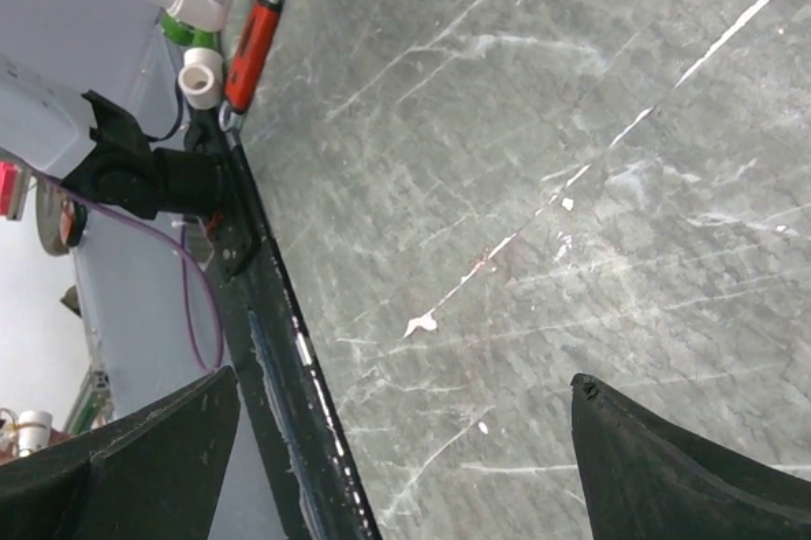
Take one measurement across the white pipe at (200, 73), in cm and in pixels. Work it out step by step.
True size: about 5.9 cm
Edge pixels: (200, 48), (200, 110)
Apparent size = 110 - 48 = 62 px
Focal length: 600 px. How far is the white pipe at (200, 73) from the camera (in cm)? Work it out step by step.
Depth = focal length * true size / apparent size = 600 * 5.9 / 62 = 57.1 cm
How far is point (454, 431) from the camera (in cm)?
38.3
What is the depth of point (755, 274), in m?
0.254
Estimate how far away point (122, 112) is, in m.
0.525
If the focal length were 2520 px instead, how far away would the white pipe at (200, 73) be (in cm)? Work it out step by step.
Depth = focal length * true size / apparent size = 2520 * 5.9 / 62 = 239.8 cm
